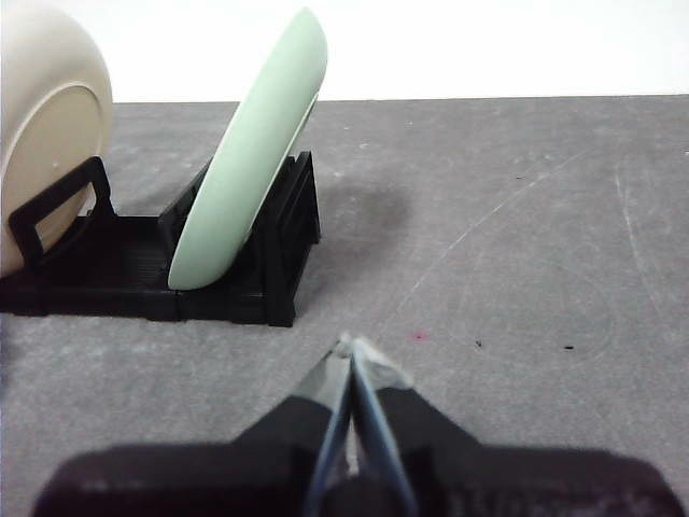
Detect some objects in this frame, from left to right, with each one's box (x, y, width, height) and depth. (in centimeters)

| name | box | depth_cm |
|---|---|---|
| beige plate | [0, 3, 112, 273] | 30.7 |
| black dish rack | [0, 152, 321, 174] | 38.6 |
| green plate | [168, 9, 159, 281] | 23.6 |

